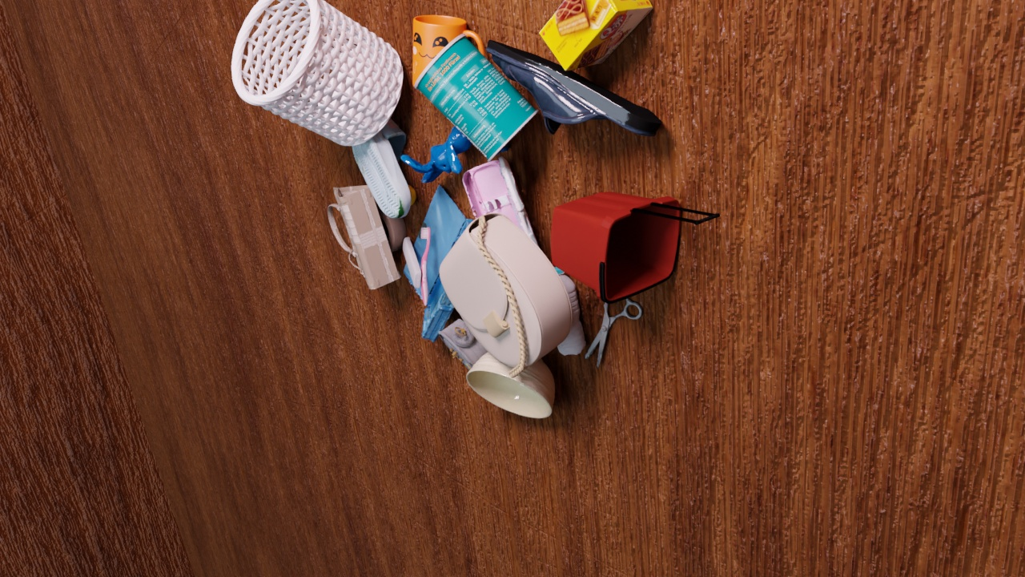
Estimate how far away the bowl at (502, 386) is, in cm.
120.5
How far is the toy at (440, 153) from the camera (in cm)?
112.5
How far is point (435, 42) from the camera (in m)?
1.04
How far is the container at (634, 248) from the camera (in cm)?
92.9
